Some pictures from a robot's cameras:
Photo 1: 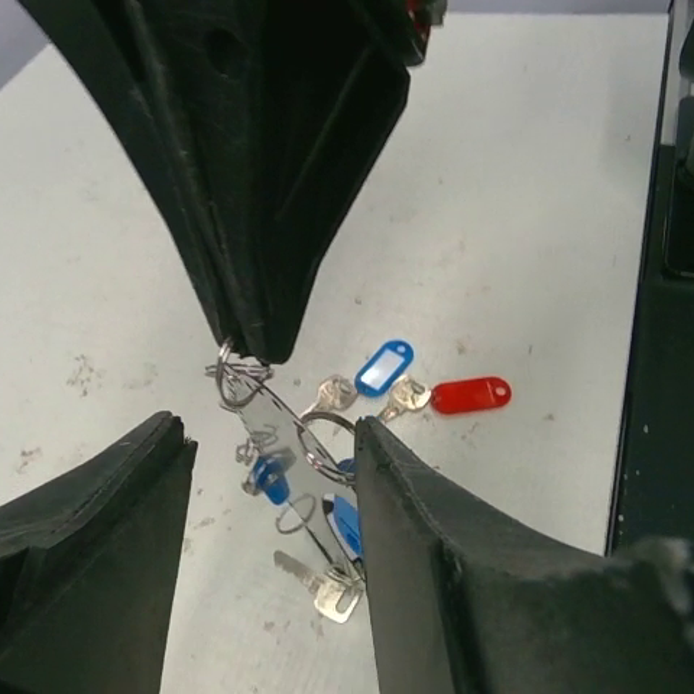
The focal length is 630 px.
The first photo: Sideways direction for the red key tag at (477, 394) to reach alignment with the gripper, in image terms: left.
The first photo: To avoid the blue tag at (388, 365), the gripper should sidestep left.
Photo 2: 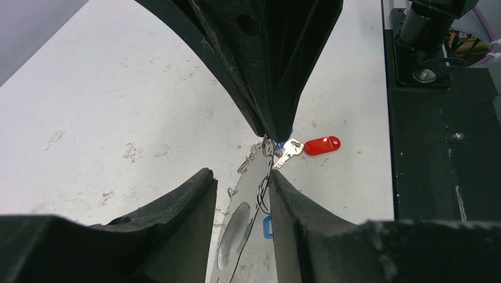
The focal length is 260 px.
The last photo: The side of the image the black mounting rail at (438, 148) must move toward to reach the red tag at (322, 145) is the left.
